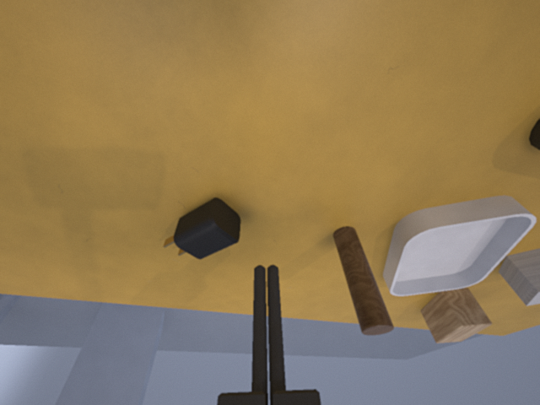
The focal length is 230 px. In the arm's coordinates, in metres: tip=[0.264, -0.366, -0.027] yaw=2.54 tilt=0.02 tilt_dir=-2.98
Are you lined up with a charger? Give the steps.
Charger: at (207, 229)
Spot straight below the gripper: (264, 211)
Gap right in the image ≈ -0.034 m
Gap up in the image ≈ 0.012 m (as if seen from straight overhead; perspective puts the point's pixel below the landing spot)
Image right, in the arm's axes = (cos(yaw), sin(yaw)) = (cos(2.54), sin(2.54)) = (-0.824, 0.566)
Image up, in the arm's axes = (-sin(yaw), cos(yaw)) = (-0.566, -0.824)
Move = gap right · image right + gap up · image up = -0.034 · (-0.824, 0.566) + 0.012 · (-0.566, -0.824) = (0.021, -0.029) m
Target = tip + move = (0.264, -0.366) + (0.021, -0.029) = (0.285, -0.395) m
Distance to move = √(0.021² + (-0.029)²) = 0.036 m
Lined up (within 0.02 m)? 0.036 ≥ 0.02, so no
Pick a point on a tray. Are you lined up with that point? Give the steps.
Tray: at (453, 245)
Spot straight below the gripper: (264, 211)
Gap right in the image ≈ 0.161 m
Gap up in the image ≈ -0.047 m
Image right, in the arm's axes = (cos(yaw), sin(yaw)) = (cos(2.54), sin(2.54)) = (-0.824, 0.566)
Image up, in the arm's axes = (-sin(yaw), cos(yaw)) = (-0.566, -0.824)
Move = gap right · image right + gap up · image up = 0.161 · (-0.824, 0.566) + (-0.047) · (-0.566, -0.824) = (-0.106, 0.130) m
Target = tip + move = (0.264, -0.366) + (-0.106, 0.130) = (0.158, -0.236) m
Distance to move = √((-0.106)² + 0.130²) = 0.168 m
Lined up (within 0.02 m)? 0.168 ≥ 0.02, so no
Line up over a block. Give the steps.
Block: at (523, 275)
Spot straight below the gripper: (264, 211)
Gap right in the image ≈ 0.230 m
Gap up in the image ≈ -0.073 m
Image right, in the arm's axes = (cos(yaw), sin(yaw)) = (cos(2.54), sin(2.54)) = (-0.824, 0.566)
Image up, in the arm's axes = (-sin(yaw), cos(yaw)) = (-0.566, -0.824)
Move = gap right · image right + gap up · image up = 0.230 · (-0.824, 0.566) + (-0.073) · (-0.566, -0.824) = (-0.148, 0.190) m
Target = tip + move = (0.264, -0.366) + (-0.148, 0.190) = (0.116, -0.176) m
Distance to move = √((-0.148)² + 0.190²) = 0.241 m
Lined up before moving (within 0.02 m)? 0.241 ≥ 0.02, so no
